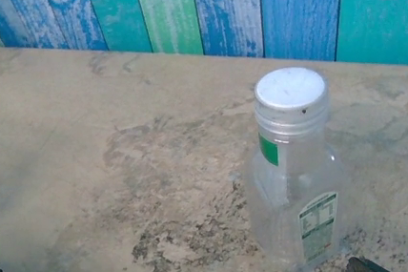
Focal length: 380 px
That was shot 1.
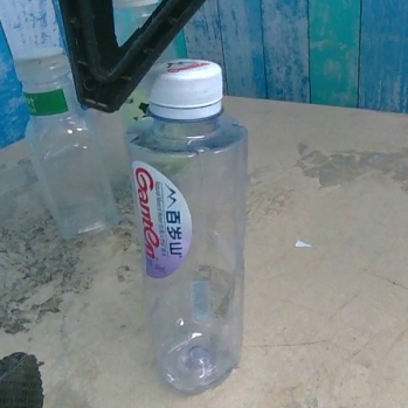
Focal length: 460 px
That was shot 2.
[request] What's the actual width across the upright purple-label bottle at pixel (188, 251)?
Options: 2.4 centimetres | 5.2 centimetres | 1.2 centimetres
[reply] 5.2 centimetres
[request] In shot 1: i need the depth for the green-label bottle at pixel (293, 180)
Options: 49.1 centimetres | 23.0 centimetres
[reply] 23.0 centimetres
